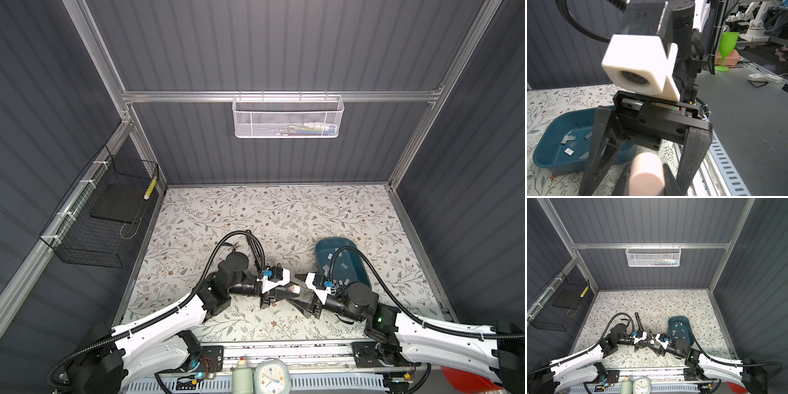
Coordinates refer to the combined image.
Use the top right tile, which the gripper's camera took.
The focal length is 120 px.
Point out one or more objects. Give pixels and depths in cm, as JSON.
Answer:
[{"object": "pink stapler", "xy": [646, 179], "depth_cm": 7.1}]

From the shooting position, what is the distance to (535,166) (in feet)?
0.983

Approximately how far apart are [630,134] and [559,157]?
295 millimetres

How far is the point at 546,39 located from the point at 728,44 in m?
0.873

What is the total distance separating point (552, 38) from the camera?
528mm

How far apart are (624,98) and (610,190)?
0.238m

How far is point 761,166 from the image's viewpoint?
326 mm

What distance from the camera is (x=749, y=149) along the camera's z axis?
359mm

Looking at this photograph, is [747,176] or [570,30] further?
[570,30]

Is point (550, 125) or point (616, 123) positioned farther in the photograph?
point (550, 125)

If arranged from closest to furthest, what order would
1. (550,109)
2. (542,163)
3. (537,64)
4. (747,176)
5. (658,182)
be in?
(658,182) → (542,163) → (747,176) → (550,109) → (537,64)

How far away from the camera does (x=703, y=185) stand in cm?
28.9

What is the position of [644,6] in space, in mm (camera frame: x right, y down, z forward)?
(-8, -47, 69)

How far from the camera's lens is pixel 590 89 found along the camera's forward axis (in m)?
0.575

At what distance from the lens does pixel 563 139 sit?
351mm

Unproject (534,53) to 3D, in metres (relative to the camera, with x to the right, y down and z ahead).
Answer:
(-0.591, -0.201, 0.548)

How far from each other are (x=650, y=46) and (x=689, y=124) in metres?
0.076

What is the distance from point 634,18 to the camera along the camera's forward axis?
0.224 feet
